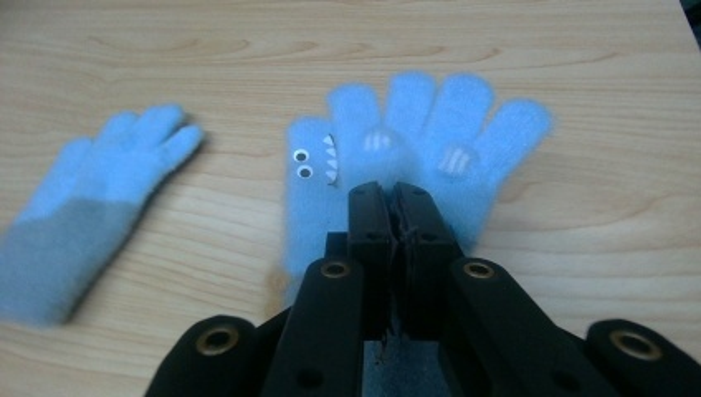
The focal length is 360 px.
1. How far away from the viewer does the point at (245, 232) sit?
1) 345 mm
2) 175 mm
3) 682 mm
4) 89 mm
2
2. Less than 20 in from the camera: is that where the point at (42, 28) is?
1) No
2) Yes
2
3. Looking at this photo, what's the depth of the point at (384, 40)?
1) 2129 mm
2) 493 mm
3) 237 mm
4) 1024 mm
3
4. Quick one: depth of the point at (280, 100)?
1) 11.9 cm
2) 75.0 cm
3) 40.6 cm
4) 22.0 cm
4
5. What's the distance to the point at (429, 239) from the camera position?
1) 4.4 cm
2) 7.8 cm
2
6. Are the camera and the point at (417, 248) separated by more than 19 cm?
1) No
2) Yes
1
